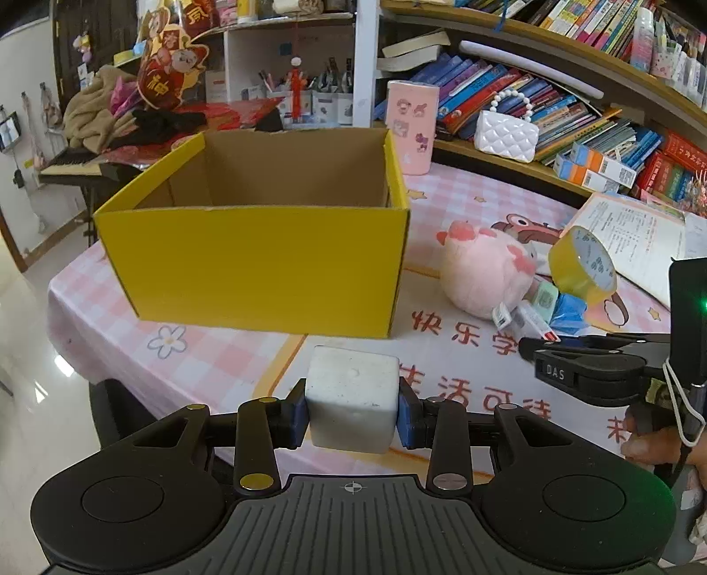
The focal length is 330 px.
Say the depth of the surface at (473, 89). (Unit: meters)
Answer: It's roughly 0.538 meters from the lens.
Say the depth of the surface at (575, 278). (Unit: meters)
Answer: It's roughly 0.288 meters from the lens.
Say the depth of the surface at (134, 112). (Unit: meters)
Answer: It's roughly 0.581 meters from the lens.
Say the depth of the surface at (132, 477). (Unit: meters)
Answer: It's roughly 0.052 meters from the lens.
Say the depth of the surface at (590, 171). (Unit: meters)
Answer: It's roughly 0.492 meters from the lens.
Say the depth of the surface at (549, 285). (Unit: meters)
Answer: It's roughly 0.308 meters from the lens.
